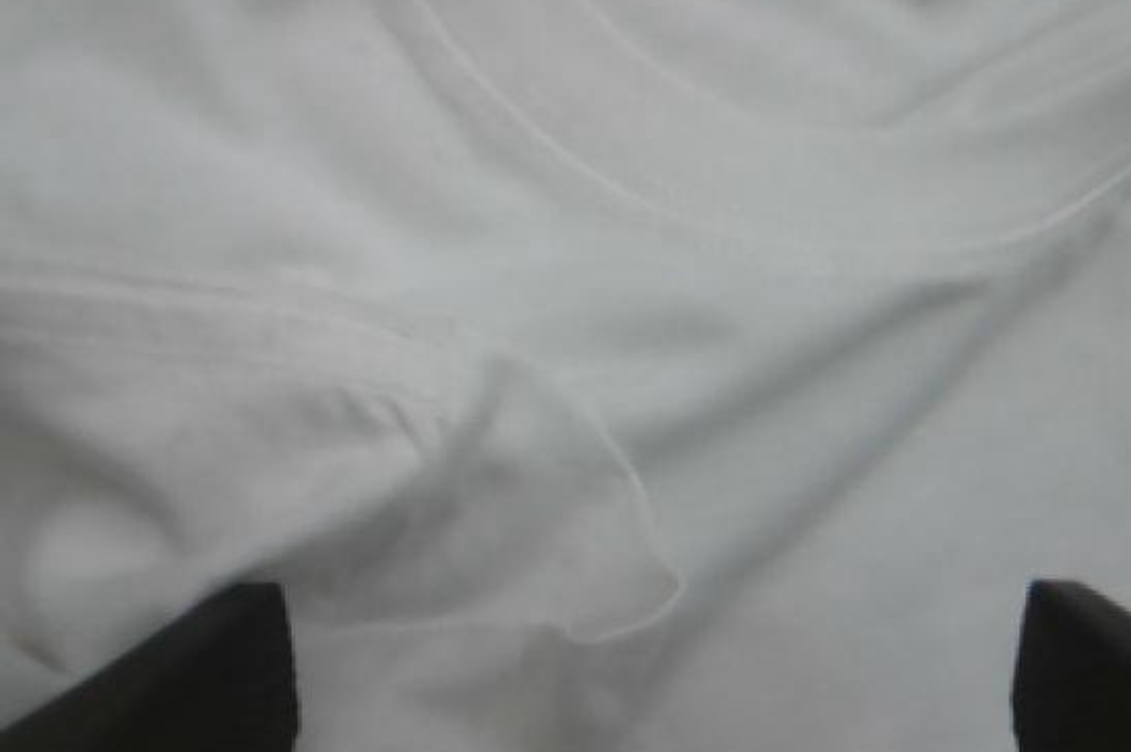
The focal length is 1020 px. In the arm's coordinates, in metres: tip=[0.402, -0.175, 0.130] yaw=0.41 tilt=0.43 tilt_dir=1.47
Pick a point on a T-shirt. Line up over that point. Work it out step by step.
T-shirt: pixel (726, 354)
Spot straight below the gripper: (598, 581)
Offset right in the image ~ 0.023 m
Offset up in the image ~ 0.037 m
Image right, in the arm's axes = (cos(yaw), sin(yaw)) = (cos(0.41), sin(0.41)) = (0.917, 0.399)
Image up, in the arm's axes = (-sin(yaw), cos(yaw)) = (-0.399, 0.917)
Move = offset right * image right + offset up * image up = 0.023 * (0.917, 0.399) + 0.037 * (-0.399, 0.917) = (0.006, 0.043) m
Goal = tip + move = (0.402, -0.175) + (0.006, 0.043) = (0.408, -0.132) m
Length of the move = sqrt(0.006**2 + 0.043**2) = 0.043 m
Lined up before moving (within 0.02 m)? 0.043 >= 0.02, so no
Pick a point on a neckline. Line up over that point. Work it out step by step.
Neckline: pixel (726, 211)
Spot straight below the gripper: (598, 581)
Offset right in the image ~ 0.023 m
Offset up in the image ~ 0.060 m
Image right, in the arm's axes = (cos(yaw), sin(yaw)) = (cos(0.41), sin(0.41)) = (0.917, 0.399)
Image up, in the arm's axes = (-sin(yaw), cos(yaw)) = (-0.399, 0.917)
Move = offset right * image right + offset up * image up = 0.023 * (0.917, 0.399) + 0.060 * (-0.399, 0.917) = (-0.003, 0.064) m
Goal = tip + move = (0.402, -0.175) + (-0.003, 0.064) = (0.399, -0.111) m
Length of the move = sqrt((-0.003)**2 + 0.064**2) = 0.064 m
Lined up before moving (within 0.02 m)? 0.064 >= 0.02, so no
